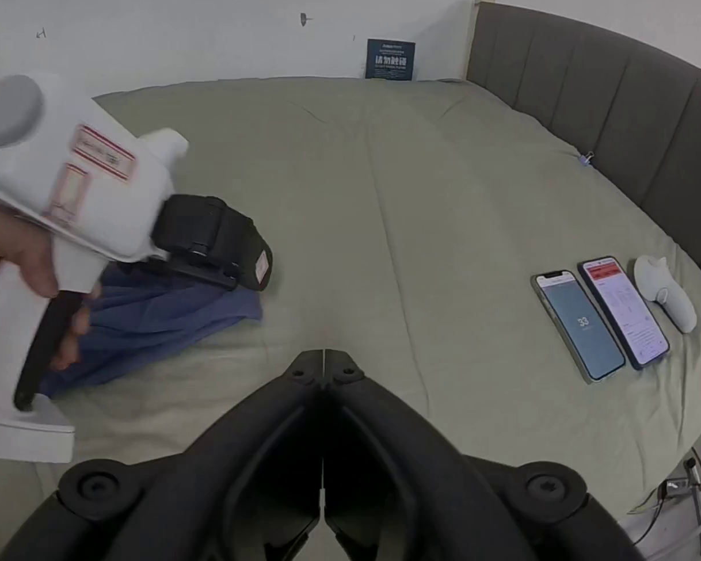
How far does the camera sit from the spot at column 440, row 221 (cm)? roughly 40.9 cm
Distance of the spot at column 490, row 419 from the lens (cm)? roughly 25.0 cm
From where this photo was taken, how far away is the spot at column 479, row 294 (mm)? roughly 338 mm
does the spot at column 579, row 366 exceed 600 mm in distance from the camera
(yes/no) no
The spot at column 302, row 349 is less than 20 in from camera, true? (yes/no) yes
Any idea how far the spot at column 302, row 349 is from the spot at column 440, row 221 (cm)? roughly 24.4 cm
